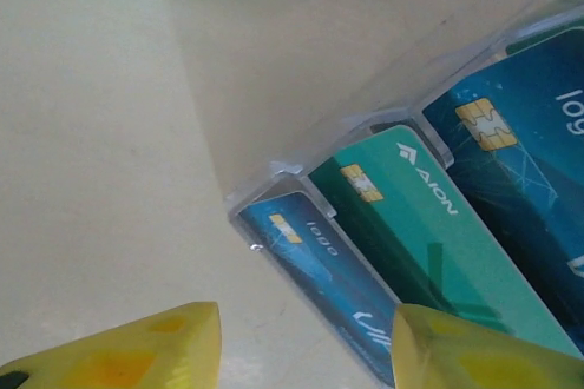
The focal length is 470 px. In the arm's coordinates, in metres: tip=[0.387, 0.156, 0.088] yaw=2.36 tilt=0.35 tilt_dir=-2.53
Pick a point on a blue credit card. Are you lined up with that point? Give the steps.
Blue credit card: at (302, 241)
Spot straight below the gripper: (298, 255)
Error right in the picture ≈ 0.001 m
Error up in the picture ≈ 0.006 m
Picture right, in the arm's axes = (cos(yaw), sin(yaw)) = (cos(2.36), sin(2.36)) = (-0.710, 0.704)
Picture up, in the arm's axes = (-sin(yaw), cos(yaw)) = (-0.704, -0.710)
Move = error right * picture right + error up * picture up = 0.001 * (-0.710, 0.704) + 0.006 * (-0.704, -0.710) = (-0.005, -0.004) m
Goal = tip + move = (0.387, 0.156) + (-0.005, -0.004) = (0.382, 0.152) m
Length of the move = sqrt((-0.005)^2 + (-0.004)^2) = 0.006 m
Lined up (within 0.02 m)? 0.006 < 0.02, so yes
